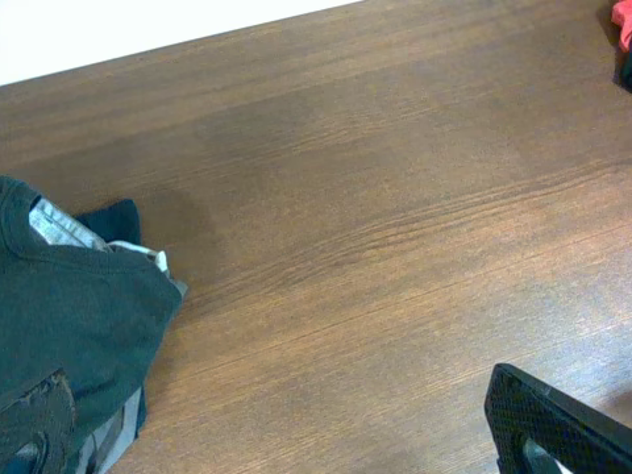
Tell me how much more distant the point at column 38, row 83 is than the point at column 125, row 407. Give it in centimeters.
21.9 centimeters
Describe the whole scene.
A brown wood-grain surface fills most of the view, with a plain white area beyond its far edge. Dark green cloth with some white and grey showing lies at the left, and a small red and dark object is cut off at the top right corner. Dark gripper parts show at the bottom corners.
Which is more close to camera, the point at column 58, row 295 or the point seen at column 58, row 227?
the point at column 58, row 295
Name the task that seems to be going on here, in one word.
Folding
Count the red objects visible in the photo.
There is one, partly cut off at the edge.
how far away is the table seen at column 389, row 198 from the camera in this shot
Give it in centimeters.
57.2 centimeters
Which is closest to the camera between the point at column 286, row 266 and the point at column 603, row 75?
the point at column 286, row 266
